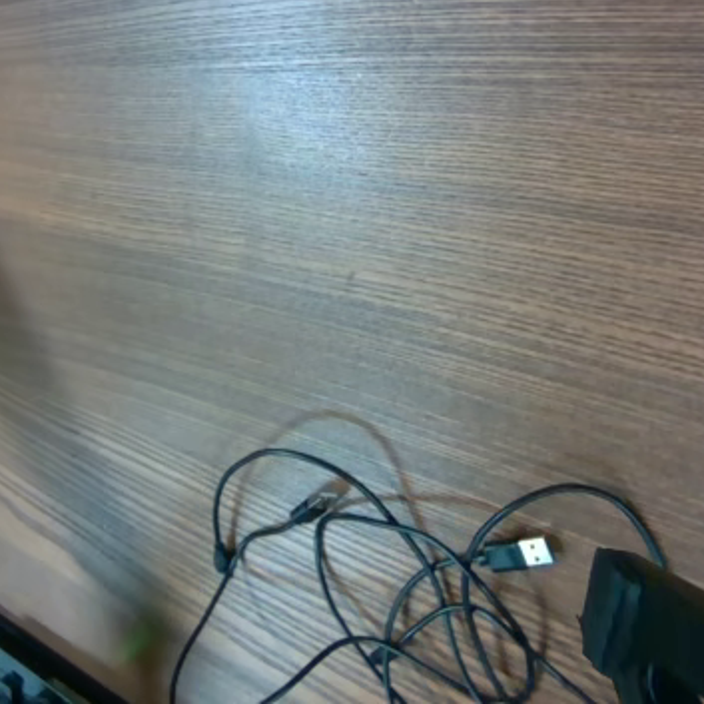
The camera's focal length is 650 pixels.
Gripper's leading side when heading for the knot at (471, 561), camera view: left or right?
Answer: right
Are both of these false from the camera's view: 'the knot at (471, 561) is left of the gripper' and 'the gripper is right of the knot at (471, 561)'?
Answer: yes
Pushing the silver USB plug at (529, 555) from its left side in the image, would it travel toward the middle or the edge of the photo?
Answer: the edge
